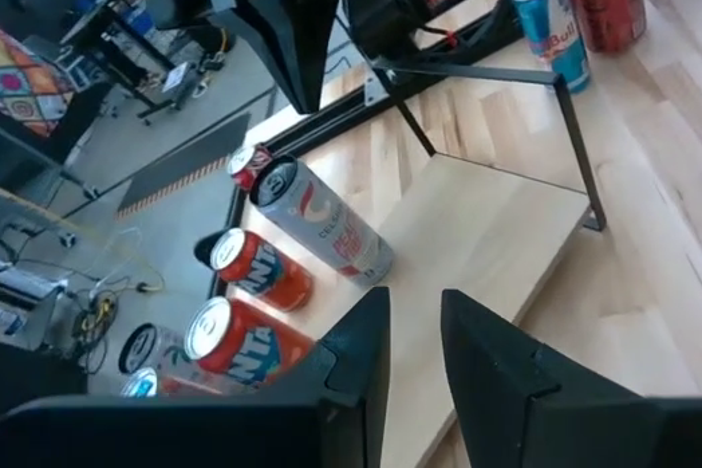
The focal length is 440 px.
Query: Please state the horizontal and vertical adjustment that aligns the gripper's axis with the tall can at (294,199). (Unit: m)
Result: 0.079 to the left / 0.042 down
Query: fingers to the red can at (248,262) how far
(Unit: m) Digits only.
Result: 0.414
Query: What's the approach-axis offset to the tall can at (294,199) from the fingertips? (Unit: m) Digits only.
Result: 0.248
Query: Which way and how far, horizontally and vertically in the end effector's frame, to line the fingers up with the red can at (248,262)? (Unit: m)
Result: 0.157 to the left / 0.146 down
